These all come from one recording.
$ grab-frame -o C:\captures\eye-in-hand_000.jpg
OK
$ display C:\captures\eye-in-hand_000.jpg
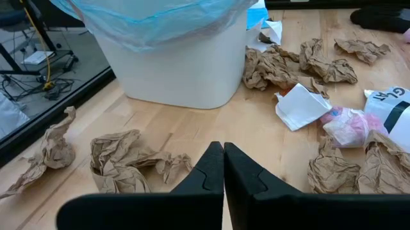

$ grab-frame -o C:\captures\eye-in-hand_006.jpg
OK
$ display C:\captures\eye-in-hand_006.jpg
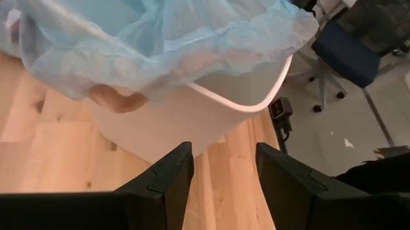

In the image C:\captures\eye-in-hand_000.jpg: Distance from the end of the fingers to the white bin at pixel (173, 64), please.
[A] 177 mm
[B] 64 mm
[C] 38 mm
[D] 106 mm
[A] 177 mm
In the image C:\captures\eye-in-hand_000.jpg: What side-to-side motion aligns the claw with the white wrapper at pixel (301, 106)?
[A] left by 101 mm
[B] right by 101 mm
[B] right by 101 mm
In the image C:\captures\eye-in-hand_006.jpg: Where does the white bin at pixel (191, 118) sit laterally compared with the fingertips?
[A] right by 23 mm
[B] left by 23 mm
[B] left by 23 mm
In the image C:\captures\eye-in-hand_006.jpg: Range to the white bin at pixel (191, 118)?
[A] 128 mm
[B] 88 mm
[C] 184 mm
[C] 184 mm
